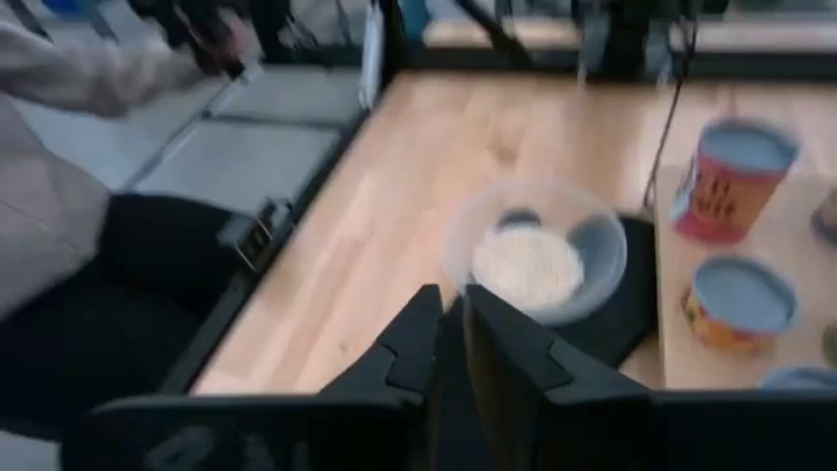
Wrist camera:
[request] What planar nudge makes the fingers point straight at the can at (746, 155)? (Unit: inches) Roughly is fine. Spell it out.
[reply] Right: nine inches / up: zero inches.
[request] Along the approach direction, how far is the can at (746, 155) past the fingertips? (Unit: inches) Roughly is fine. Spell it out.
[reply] Nine inches.
